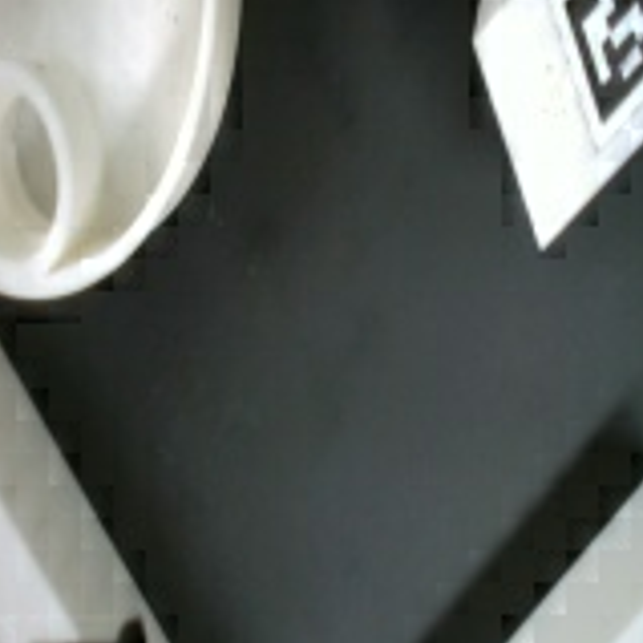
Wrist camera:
Prompt: Say the depth of the seat seen at (62, 86). Use centimetres. Leave out the unit.
Response: 17.4

Prompt: The point at (491, 111) and the point at (636, 6): which one is nearer to the camera?
Response: point at (636, 6)

Prompt: Can you measure the seat seen at (62, 86) to the point at (491, 111)? Use centimetres. Leave out the unit.
Response: 11.8

Prompt: Taking 10 centimetres as the threshold, is the point at (220, 220) beyond it from the camera?
Response: yes

Prompt: Estimate how far from the lens the point at (446, 616) is. Use centimetres. Leave out the unit.
Response: 21.5

Prompt: Estimate the distance that separates the point at (604, 515) and the point at (580, 556). Use centimetres. Leave out the unit.
Response: 1.1

